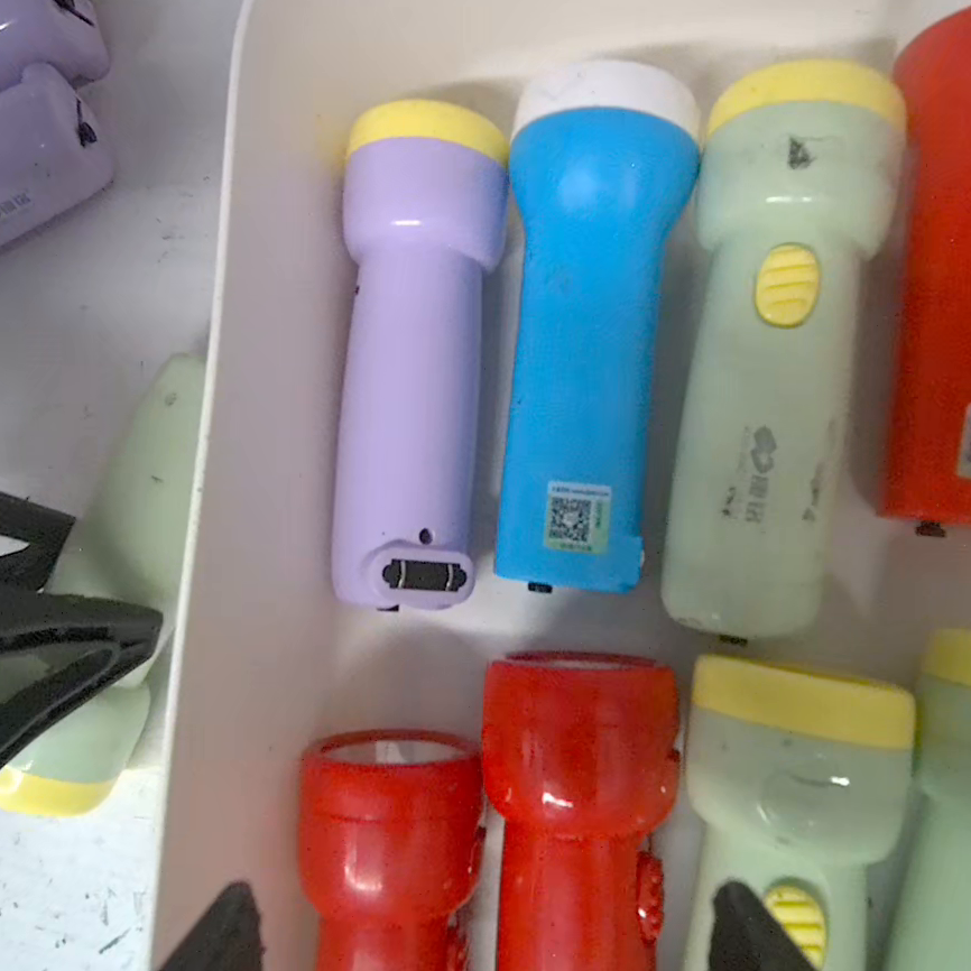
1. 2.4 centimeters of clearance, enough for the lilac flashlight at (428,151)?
No.
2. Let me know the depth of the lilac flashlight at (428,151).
~18.9 centimeters.
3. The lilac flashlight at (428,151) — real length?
~11.7 centimeters.
